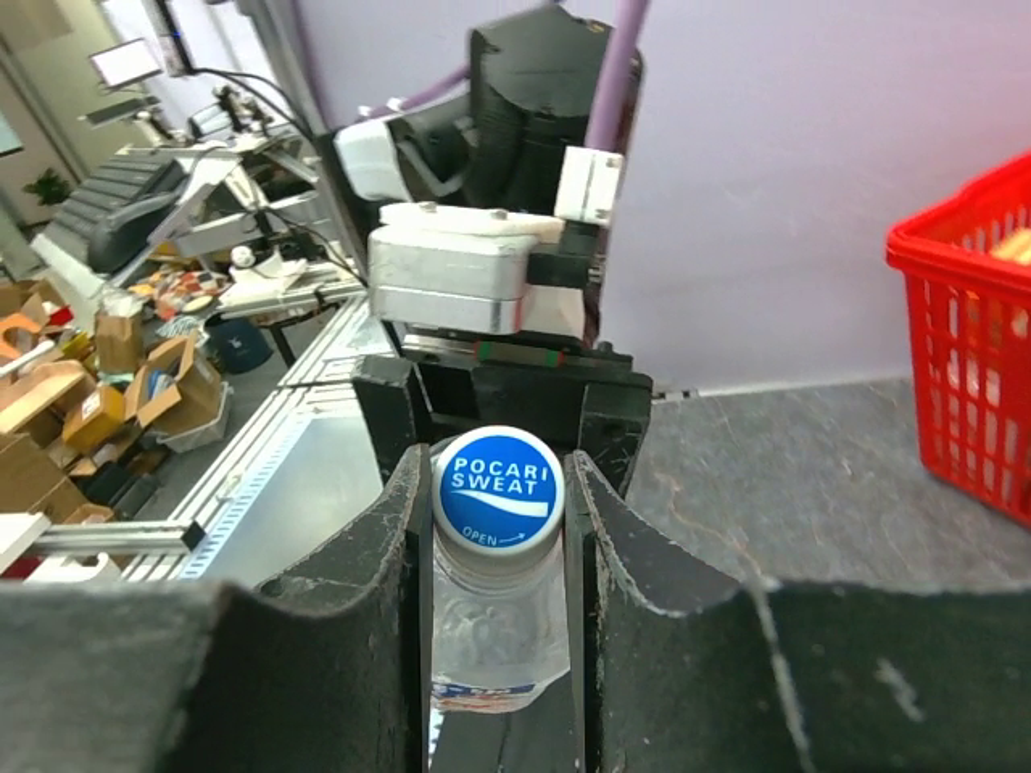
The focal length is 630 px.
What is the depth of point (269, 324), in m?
1.826
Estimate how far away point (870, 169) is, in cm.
63.8
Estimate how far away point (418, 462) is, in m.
0.133
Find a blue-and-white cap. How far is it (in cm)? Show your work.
Location: (500, 483)
Endpoints: (499, 427), (499, 558)
Size in the image = 558 - 427 = 131 px
Physical size ≈ 2.7 cm
Depth = focal length · physical size / size in the image = 630 · 2.7 / 131 = 13.0 cm
